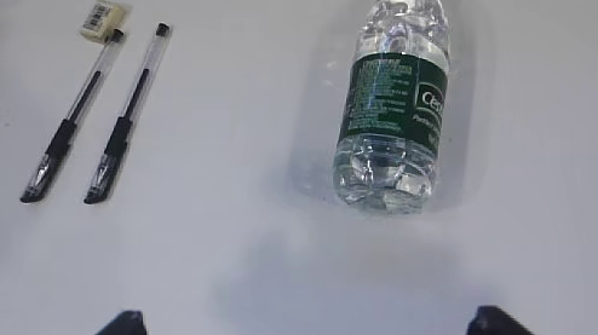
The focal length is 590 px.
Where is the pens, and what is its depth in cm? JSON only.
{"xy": [72, 116], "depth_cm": 45.1}
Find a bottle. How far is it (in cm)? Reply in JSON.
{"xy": [395, 104], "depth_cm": 33.8}
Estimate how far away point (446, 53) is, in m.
0.366
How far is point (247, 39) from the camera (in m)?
0.447
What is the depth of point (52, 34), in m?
0.490
